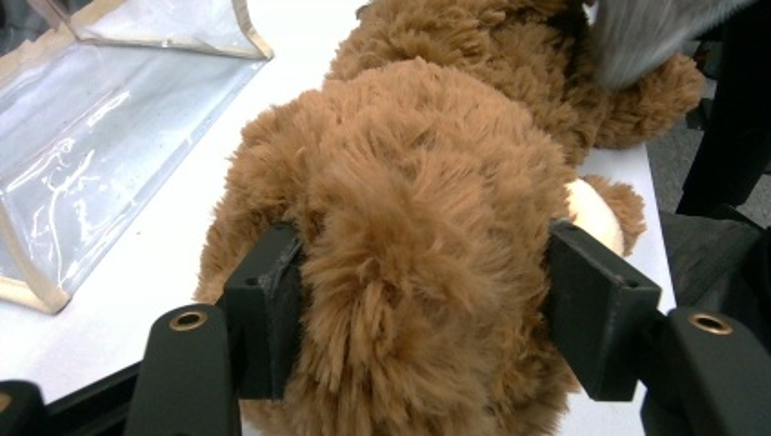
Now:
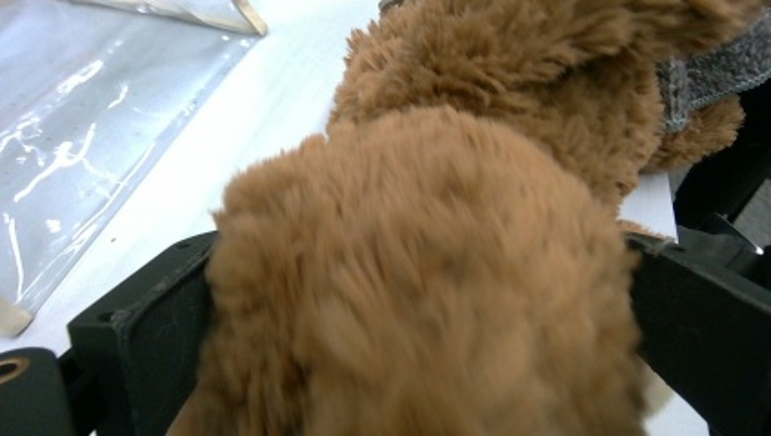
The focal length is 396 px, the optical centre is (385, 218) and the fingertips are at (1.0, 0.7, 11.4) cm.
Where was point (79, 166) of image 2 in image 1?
[110, 175]
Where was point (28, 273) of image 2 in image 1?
[66, 262]
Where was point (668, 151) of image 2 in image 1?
[637, 115]
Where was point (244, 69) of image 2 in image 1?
[253, 88]
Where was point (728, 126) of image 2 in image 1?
[688, 86]
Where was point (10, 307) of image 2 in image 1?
[53, 288]
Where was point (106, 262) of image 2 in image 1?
[132, 251]
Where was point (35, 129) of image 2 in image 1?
[74, 148]
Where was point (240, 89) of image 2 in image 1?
[250, 104]
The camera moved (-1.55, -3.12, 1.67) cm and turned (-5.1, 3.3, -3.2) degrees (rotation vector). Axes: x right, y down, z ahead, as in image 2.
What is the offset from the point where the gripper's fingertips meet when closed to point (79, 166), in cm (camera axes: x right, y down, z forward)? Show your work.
Same point in image 1: (110, 175)
Lens distortion: small
Without the rotation = (110, 175) rotated by (5.1, -3.3, 3.2) degrees = (74, 119)
Shift in y = 119 - 166 = -47 px
Pixels from centre = 119 - 218 = -99 px
Depth = (focal length × move down - pixels from centre × move ahead) / shift = (396 × (-3.12) - (-99) × 1.67) / (-47) = (-1235.52 - (-165.33)) / (-47) = -1070.19 / (-47) = 22.8 cm
Right of the camera ≈ -17.8 cm
Down from the camera ≈ -3.1 cm
Offset = (right, down, depth) - fingertips = (-17.8, -3.1, 22.8) - (1.0, 0.7, 11.4) = (-18.8, -3.8, 11.4) cm
Between the fingers? no
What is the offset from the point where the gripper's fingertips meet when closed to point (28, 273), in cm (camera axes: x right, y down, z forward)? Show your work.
Same point in image 1: (66, 262)
Lens distortion: small
Without the rotation = (66, 262) rotated by (5.1, -3.3, 3.2) degrees = (27, 209)
Shift in y = 209 - 273 = -64 px
Pixels from centre = 209 - 218 = -9 px
Depth = (focal length × move down - pixels from centre × move ahead) / shift = (396 × (-3.12) - (-9) × 1.67) / (-64) = (-1235.52 - (-15.03)) / (-64) = -1220.49 / (-64) = 19.1 cm
Right of the camera ≈ -17.4 cm
Down from the camera ≈ 2.7 cm
Offset = (right, down, depth) - fingertips = (-17.4, 2.7, 19.1) - (1.0, 0.7, 11.4) = (-18.4, 2.0, 7.7) cm
Between the fingers? no
